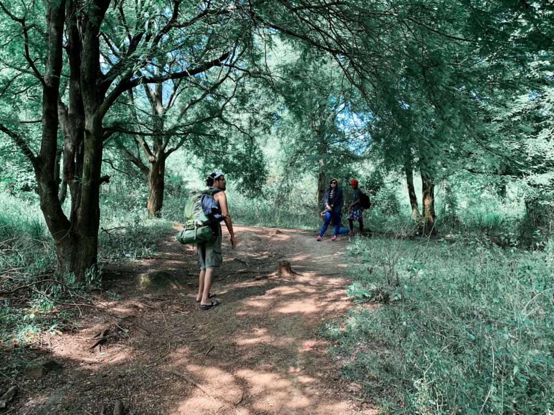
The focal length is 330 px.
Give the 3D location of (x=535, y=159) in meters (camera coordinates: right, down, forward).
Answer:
(7.98, -1.50, 10.34)

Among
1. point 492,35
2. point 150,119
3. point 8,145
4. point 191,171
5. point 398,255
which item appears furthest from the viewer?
point 191,171

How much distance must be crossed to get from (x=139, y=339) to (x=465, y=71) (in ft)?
17.6

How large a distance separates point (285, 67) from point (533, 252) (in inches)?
277

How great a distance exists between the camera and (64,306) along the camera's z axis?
459cm

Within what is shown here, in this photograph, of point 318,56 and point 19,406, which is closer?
point 19,406

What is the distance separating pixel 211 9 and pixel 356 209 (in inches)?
316

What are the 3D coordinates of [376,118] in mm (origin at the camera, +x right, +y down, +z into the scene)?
(1422, -1282, 4793)

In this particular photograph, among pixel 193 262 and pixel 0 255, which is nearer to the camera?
pixel 0 255

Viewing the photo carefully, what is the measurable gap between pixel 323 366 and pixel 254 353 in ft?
2.67

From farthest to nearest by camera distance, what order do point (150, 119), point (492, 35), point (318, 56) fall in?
1. point (150, 119)
2. point (318, 56)
3. point (492, 35)

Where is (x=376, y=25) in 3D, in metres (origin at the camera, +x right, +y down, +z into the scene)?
(1.38, -2.54, 4.66)

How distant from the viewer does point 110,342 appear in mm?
4016

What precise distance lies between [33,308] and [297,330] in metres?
3.36

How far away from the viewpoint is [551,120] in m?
9.98

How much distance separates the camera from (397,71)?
14.6 ft

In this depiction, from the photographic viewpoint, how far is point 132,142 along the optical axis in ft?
46.9

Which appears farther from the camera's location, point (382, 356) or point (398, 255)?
point (398, 255)

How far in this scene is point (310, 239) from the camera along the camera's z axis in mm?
11180

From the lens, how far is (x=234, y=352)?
12.6 feet

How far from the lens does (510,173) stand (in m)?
10.7

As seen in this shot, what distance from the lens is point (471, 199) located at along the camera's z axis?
1180 centimetres

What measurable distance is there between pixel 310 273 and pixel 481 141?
3.98 meters
